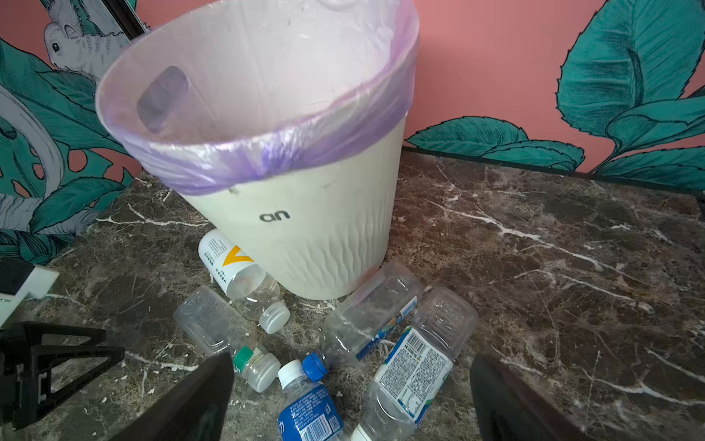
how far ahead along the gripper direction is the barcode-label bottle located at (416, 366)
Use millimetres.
119 mm
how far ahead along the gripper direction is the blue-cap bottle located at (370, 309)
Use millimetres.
181 mm
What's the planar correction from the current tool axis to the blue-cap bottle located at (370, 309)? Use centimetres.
right: 3.0 cm / down: 14.5 cm
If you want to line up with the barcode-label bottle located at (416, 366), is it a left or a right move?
right
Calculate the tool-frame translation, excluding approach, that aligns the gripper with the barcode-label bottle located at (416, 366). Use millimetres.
right: 77 mm / down: 166 mm
